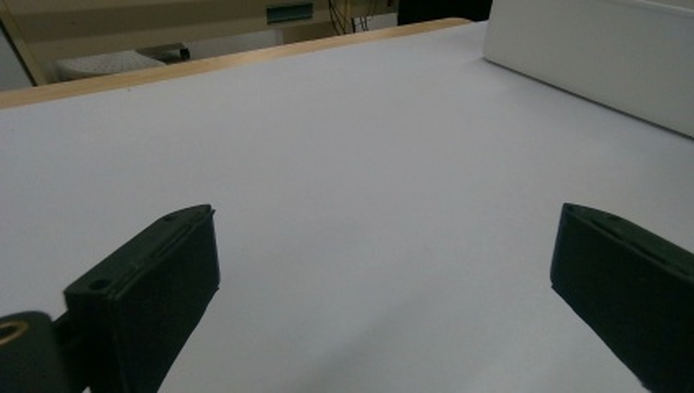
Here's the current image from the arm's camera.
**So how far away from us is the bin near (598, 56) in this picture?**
34.3cm.

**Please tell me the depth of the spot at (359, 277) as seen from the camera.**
18.6cm.

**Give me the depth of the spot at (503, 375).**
15.1cm.

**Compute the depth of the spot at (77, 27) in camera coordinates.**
111.6cm.

